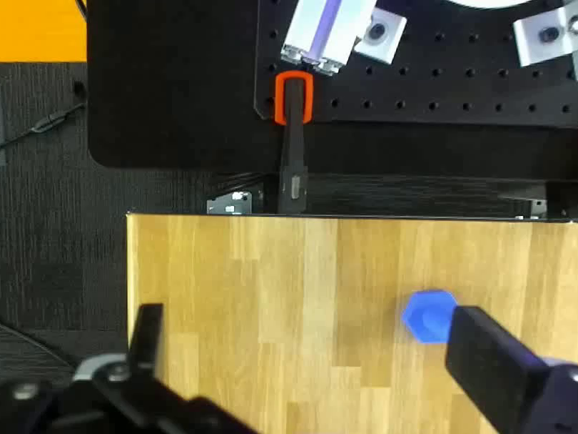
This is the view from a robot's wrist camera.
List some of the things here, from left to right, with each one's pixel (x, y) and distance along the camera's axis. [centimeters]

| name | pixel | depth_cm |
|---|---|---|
| black cable | [46, 124] | 120.0 |
| orange black clamp | [294, 90] | 40.8 |

